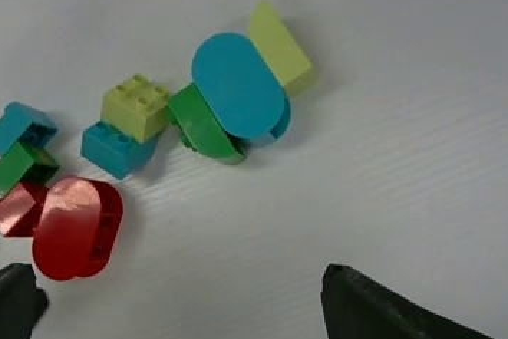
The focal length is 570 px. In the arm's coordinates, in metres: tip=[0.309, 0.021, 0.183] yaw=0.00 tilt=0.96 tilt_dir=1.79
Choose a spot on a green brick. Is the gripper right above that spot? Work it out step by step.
Green brick: at (26, 163)
Spot straight below the gripper: (277, 255)
Offset right in the picture ≈ -0.145 m
Offset up in the picture ≈ 0.056 m
Picture right, in the arm's axes = (cos(yaw), sin(yaw)) = (cos(0.00), sin(0.00)) = (1.000, 0.000)
Picture up, in the arm's axes = (-sin(yaw), cos(yaw)) = (0.000, 1.000)
Move = offset right × picture right + offset up × picture up = -0.145 × (1.000, 0.000) + 0.056 × (0.000, 1.000) = (-0.145, 0.056) m
Target = tip + move = (0.309, 0.021) + (-0.145, 0.056) = (0.164, 0.077) m
Length of the move = √((-0.145)² + 0.056²) = 0.155 m
Lined up (within 0.02 m)? 0.155 ≥ 0.02, so no
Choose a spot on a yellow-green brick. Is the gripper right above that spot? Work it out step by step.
Yellow-green brick: at (134, 107)
Spot straight below the gripper: (277, 255)
Offset right in the picture ≈ -0.074 m
Offset up in the picture ≈ 0.085 m
Picture right, in the arm's axes = (cos(yaw), sin(yaw)) = (cos(0.00), sin(0.00)) = (1.000, 0.000)
Picture up, in the arm's axes = (-sin(yaw), cos(yaw)) = (0.000, 1.000)
Move = offset right × picture right + offset up × picture up = -0.074 × (1.000, 0.000) + 0.085 × (0.000, 1.000) = (-0.074, 0.085) m
Target = tip + move = (0.309, 0.021) + (-0.074, 0.085) = (0.235, 0.106) m
Length of the move = √((-0.074)² + 0.085²) = 0.113 m
Lined up (within 0.02 m)? 0.113 ≥ 0.02, so no
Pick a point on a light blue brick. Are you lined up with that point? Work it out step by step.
Light blue brick: at (109, 148)
Spot straight below the gripper: (277, 255)
Offset right in the picture ≈ -0.089 m
Offset up in the picture ≈ 0.061 m
Picture right, in the arm's axes = (cos(yaw), sin(yaw)) = (cos(0.00), sin(0.00)) = (1.000, 0.000)
Picture up, in the arm's axes = (-sin(yaw), cos(yaw)) = (0.000, 1.000)
Move = offset right × picture right + offset up × picture up = -0.089 × (1.000, 0.000) + 0.061 × (0.000, 1.000) = (-0.089, 0.061) m
Target = tip + move = (0.309, 0.021) + (-0.089, 0.061) = (0.220, 0.082) m
Length of the move = √((-0.089)² + 0.061²) = 0.108 m
Lined up (within 0.02 m)? 0.108 ≥ 0.02, so no
